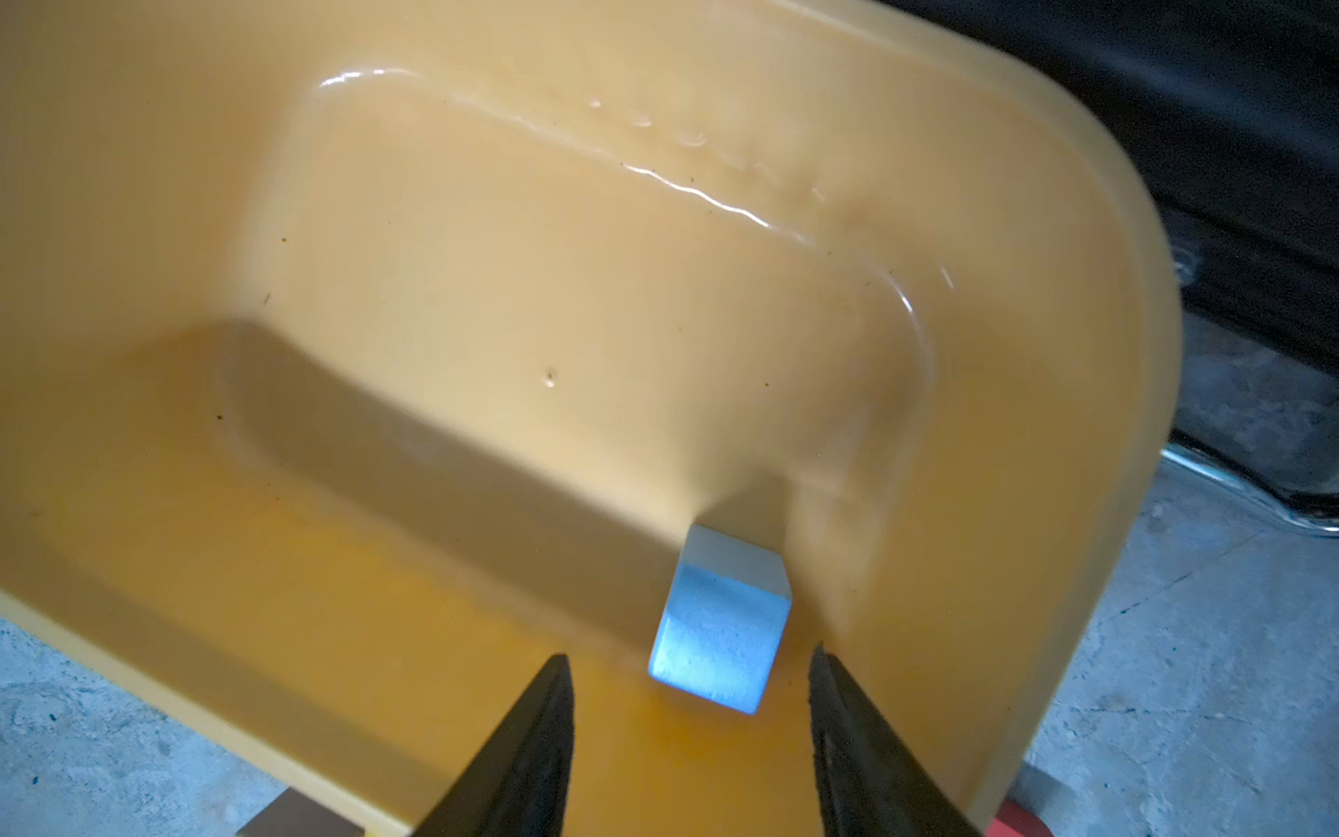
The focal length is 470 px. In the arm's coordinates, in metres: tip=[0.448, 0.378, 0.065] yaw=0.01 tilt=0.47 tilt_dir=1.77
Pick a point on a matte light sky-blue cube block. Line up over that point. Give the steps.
Matte light sky-blue cube block: at (727, 608)
Spot straight below the gripper: (691, 634)
Gap right in the image ≈ 0.009 m
Gap up in the image ≈ 0.006 m
Image right, in the arm's axes = (cos(yaw), sin(yaw)) = (cos(0.01), sin(0.01)) = (1.000, 0.010)
Image up, in the arm's axes = (-sin(yaw), cos(yaw)) = (-0.010, 1.000)
Move = gap right * image right + gap up * image up = 0.009 * (1.000, 0.010) + 0.006 * (-0.010, 1.000) = (0.009, 0.006) m
New position = tip + move = (0.448, 0.378) + (0.009, 0.006) = (0.457, 0.384) m
Distance to move = sqrt(0.009^2 + 0.006^2) = 0.011 m
Lined up before the move (within 0.02 m)? 0.011 < 0.02, so yes
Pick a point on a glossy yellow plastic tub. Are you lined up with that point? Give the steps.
Glossy yellow plastic tub: at (467, 291)
Spot straight below the gripper: (691, 634)
Gap right in the image ≈ -0.074 m
Gap up in the image ≈ 0.086 m
Image right, in the arm's axes = (cos(yaw), sin(yaw)) = (cos(0.01), sin(0.01)) = (1.000, 0.010)
Image up, in the arm's axes = (-sin(yaw), cos(yaw)) = (-0.010, 1.000)
Move = gap right * image right + gap up * image up = -0.074 * (1.000, 0.010) + 0.086 * (-0.010, 1.000) = (-0.075, 0.085) m
New position = tip + move = (0.448, 0.378) + (-0.075, 0.085) = (0.373, 0.463) m
Distance to move = sqrt((-0.075)^2 + 0.085^2) = 0.113 m
Lined up (within 0.02 m)? 0.113 >= 0.02, so no
